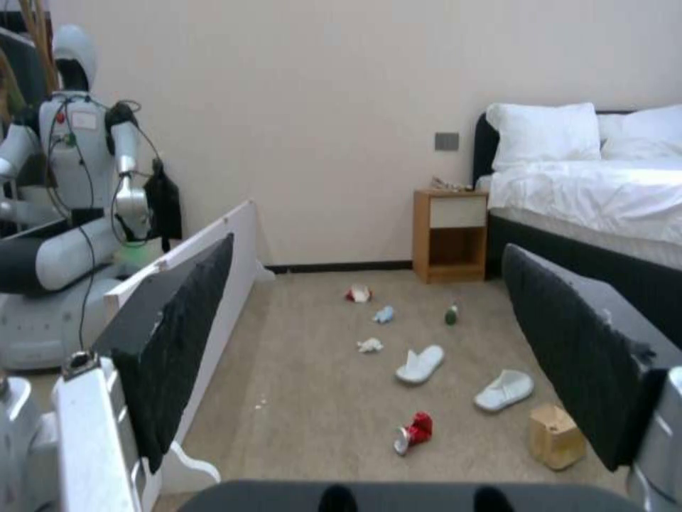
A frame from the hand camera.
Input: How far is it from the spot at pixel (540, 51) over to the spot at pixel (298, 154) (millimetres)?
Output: approx. 1775 mm
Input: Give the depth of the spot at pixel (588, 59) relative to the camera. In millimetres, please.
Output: approx. 2436 mm
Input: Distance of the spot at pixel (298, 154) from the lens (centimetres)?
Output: approx. 237.7 cm
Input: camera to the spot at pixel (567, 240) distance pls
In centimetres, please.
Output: approx. 156.9 cm
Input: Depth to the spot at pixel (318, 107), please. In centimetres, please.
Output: approx. 234.1 cm
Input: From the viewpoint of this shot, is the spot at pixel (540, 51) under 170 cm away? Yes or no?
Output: no
